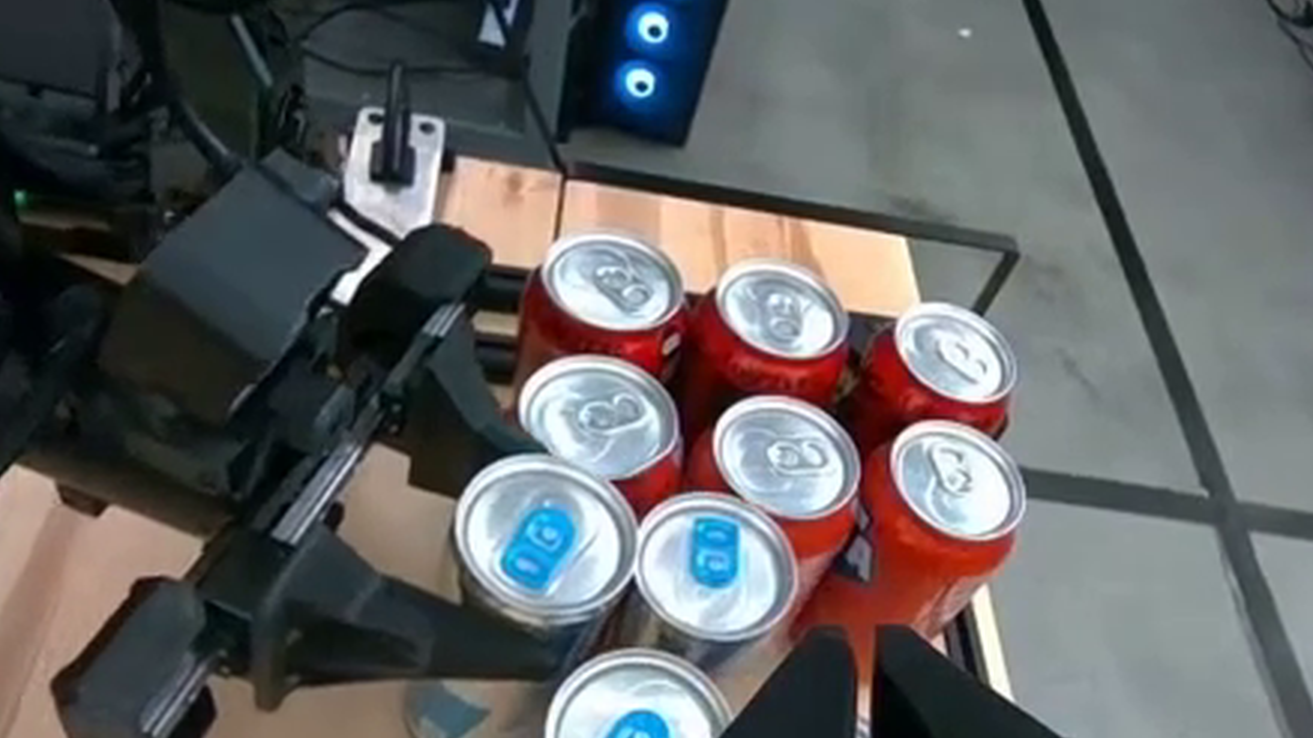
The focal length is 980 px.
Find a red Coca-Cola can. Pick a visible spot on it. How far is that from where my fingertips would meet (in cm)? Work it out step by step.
Where the fingertips would meet: pixel (874, 682), depth: about 10.9 cm
Red Coca-Cola can: pixel (604, 295), depth: about 37.0 cm
Forward = object depth - fingertip depth = 37.0 - 10.9 = 26.1 cm
Right of the fingertips: about -7.7 cm
Down from the fingertips: about -10.2 cm
Straight-line distance = sqrt(forward^2 + right^2 + down^2) = sqrt(26.1^2 + (-7.7)^2 + (-10.2)^2) = 29.1 cm
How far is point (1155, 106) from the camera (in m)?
2.797
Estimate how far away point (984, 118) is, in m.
2.480
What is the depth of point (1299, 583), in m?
1.856
